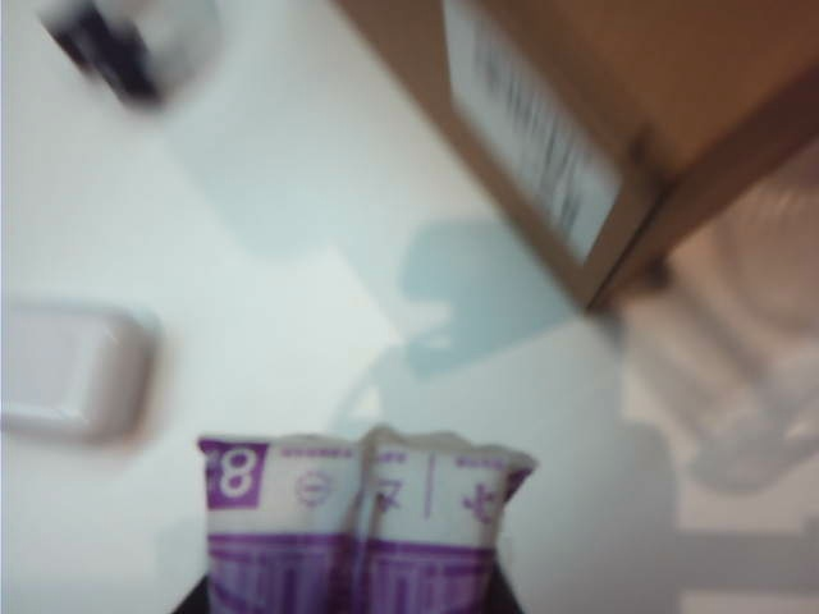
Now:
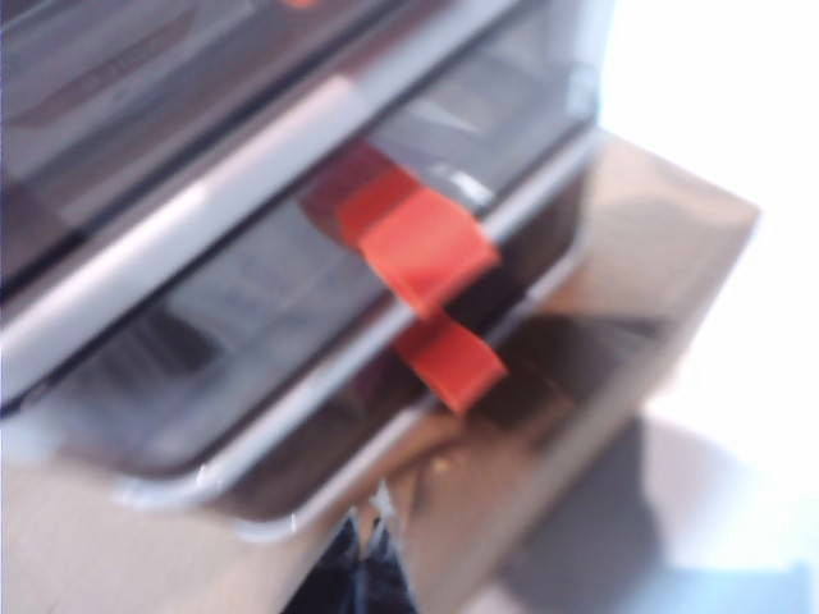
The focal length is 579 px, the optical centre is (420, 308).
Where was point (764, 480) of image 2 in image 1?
out of view
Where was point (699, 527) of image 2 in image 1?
out of view
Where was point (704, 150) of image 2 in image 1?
out of view
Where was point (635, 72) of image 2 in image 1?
out of view
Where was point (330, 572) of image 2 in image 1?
on the gripper
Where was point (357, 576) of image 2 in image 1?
on the gripper
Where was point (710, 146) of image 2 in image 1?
out of view
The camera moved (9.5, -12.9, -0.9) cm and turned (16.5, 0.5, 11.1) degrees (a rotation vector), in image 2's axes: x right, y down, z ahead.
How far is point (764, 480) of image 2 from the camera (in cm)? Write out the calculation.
In image 1: out of view, so can't triangulate
Estimated depth ≈ 22.1 cm
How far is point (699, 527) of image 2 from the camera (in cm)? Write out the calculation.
In image 1: out of view, so can't triangulate
Estimated depth ≈ 21.8 cm
